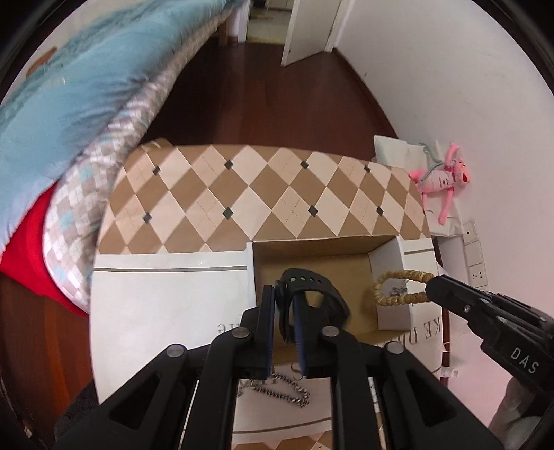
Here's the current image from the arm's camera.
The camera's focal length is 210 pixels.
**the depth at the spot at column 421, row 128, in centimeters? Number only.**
78.8

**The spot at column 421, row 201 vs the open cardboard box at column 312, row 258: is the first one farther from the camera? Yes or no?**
yes

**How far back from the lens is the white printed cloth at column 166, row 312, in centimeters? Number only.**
22.8

